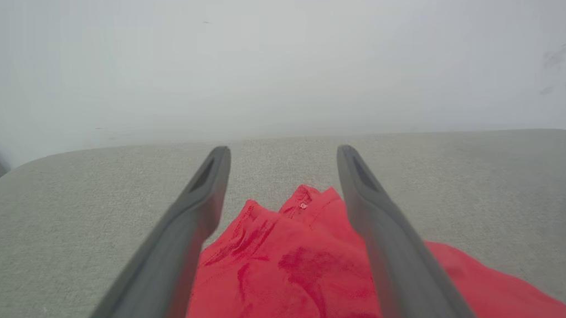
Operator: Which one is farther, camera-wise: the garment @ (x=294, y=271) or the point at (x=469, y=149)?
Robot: The point at (x=469, y=149)
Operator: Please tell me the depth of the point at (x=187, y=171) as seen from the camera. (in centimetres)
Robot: 38.3 centimetres
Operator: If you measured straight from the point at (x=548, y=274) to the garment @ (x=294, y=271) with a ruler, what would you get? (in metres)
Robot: 0.249 metres
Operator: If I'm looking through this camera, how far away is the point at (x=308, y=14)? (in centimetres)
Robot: 51.0 centimetres
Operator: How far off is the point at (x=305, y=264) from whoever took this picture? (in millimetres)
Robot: 223 millimetres
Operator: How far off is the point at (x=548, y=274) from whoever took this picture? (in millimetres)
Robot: 250 millimetres
